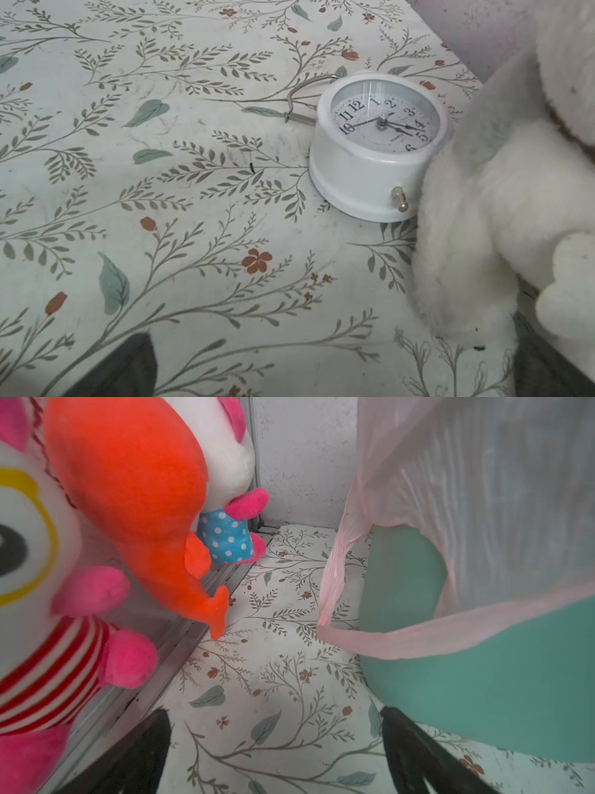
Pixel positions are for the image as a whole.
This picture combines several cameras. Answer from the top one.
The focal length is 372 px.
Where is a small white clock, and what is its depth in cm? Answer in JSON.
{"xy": [374, 148], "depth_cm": 21.2}
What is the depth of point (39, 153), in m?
0.230
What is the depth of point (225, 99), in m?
0.285
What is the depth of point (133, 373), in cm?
8.6
